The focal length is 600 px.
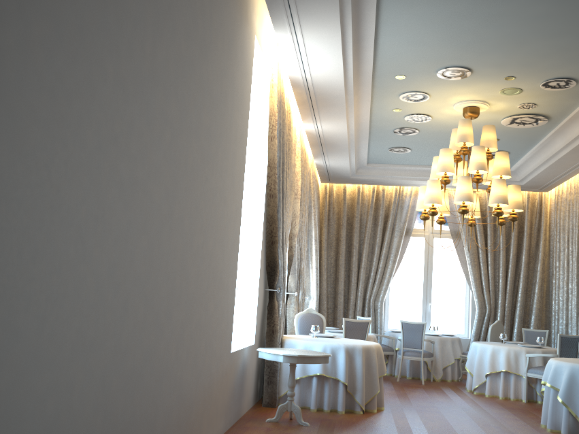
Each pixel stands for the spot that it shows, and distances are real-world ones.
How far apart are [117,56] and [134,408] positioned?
1.91m

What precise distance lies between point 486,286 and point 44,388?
39.3 feet

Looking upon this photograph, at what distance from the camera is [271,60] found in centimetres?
745

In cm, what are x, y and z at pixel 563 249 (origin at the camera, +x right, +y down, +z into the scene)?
(557, 66, 1243)

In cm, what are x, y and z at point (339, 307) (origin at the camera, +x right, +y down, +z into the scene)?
(110, 200, 1339)

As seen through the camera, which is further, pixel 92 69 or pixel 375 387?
pixel 375 387

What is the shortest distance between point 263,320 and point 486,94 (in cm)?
434

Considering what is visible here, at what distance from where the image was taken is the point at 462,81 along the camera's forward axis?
7993 millimetres

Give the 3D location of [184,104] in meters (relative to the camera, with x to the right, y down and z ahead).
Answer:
(-0.70, -0.75, 4.03)

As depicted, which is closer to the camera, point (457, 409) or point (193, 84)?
point (193, 84)

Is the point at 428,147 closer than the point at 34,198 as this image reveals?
No

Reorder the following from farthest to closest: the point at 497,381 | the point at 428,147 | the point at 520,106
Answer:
1. the point at 428,147
2. the point at 497,381
3. the point at 520,106

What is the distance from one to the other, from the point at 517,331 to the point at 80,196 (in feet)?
39.5

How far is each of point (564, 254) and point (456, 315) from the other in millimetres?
7823

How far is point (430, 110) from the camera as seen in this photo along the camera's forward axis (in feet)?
30.3

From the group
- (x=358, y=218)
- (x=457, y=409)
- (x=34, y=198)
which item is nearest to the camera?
(x=34, y=198)

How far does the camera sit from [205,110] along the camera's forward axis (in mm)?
4546

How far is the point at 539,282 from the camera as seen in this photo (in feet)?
42.7

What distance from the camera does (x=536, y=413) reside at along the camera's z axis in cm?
841

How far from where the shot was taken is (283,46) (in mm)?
6623

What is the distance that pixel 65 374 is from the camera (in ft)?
8.32

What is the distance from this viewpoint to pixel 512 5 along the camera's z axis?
599 centimetres

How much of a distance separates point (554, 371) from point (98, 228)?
629cm
